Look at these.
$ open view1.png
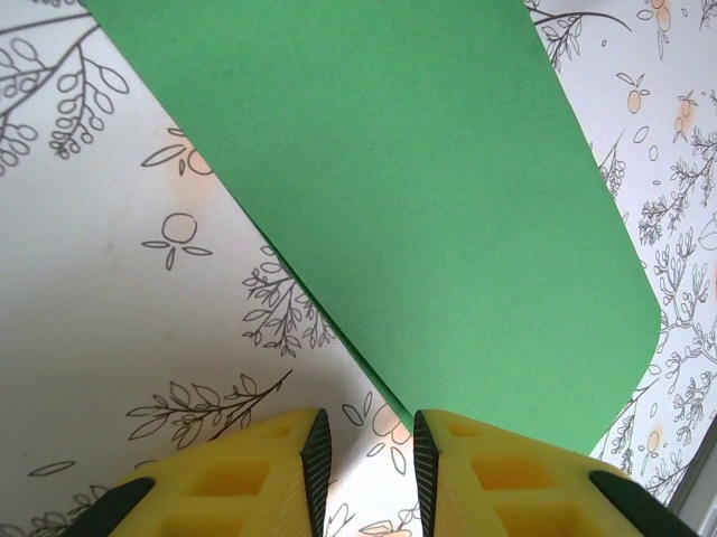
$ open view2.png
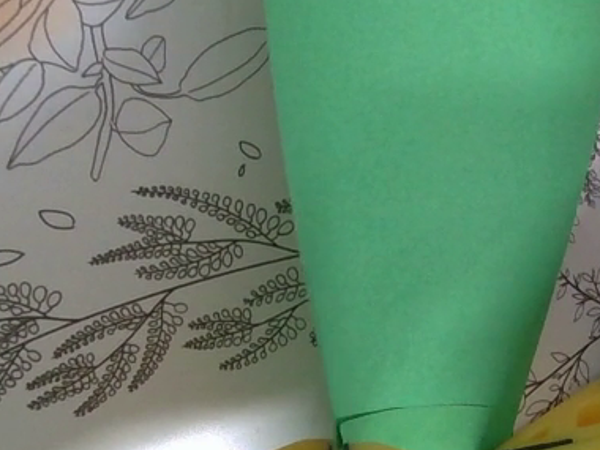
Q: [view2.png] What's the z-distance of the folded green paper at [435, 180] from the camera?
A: 4.8 inches
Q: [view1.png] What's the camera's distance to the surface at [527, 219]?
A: 5.0 inches
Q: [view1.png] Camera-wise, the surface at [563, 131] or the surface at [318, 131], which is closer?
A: the surface at [318, 131]
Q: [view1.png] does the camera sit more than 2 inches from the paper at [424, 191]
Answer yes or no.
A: yes
